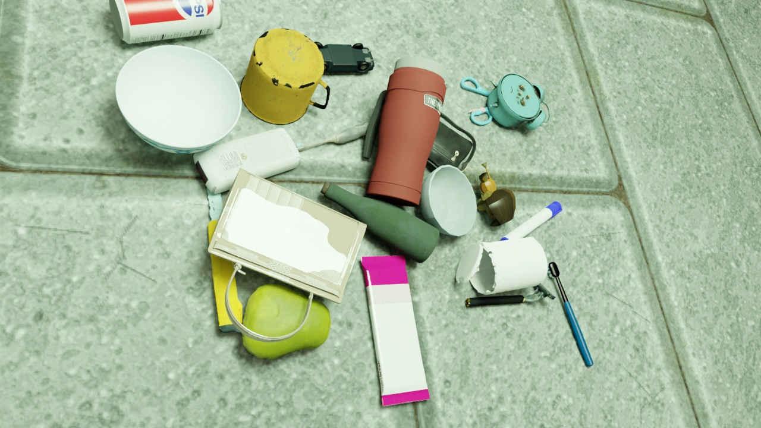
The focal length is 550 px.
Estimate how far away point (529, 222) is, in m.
0.877
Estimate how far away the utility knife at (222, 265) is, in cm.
67.8
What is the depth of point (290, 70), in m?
0.716
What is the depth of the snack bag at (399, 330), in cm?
72.9
